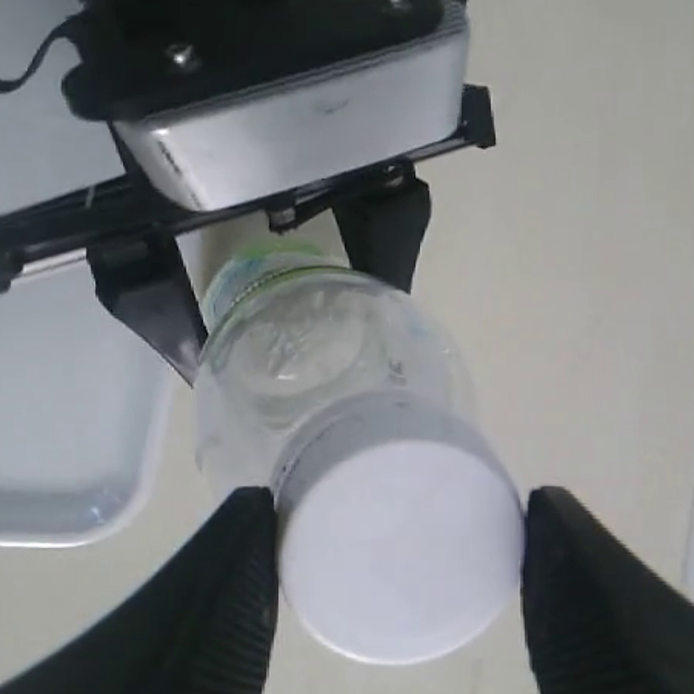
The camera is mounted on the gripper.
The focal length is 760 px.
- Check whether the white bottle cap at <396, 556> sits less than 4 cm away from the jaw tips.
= yes
